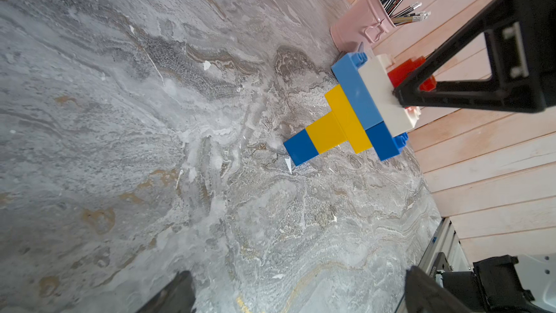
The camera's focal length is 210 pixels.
**Which way should I jog the tool to line it up with the yellow block at column 350, row 115, left or right?
[a] right
[b] left**
a

**From the tips of the fingers, how far forward along the approach axis is the yellow block at column 350, row 115?
[a] 0.075m
[b] 0.333m
[c] 0.123m
[d] 0.203m**
c

**Vertical offset of the yellow block at column 350, row 115 w.r.t. gripper axis, gripper frame.
[a] 0.032m down
[b] 0.032m up**
b

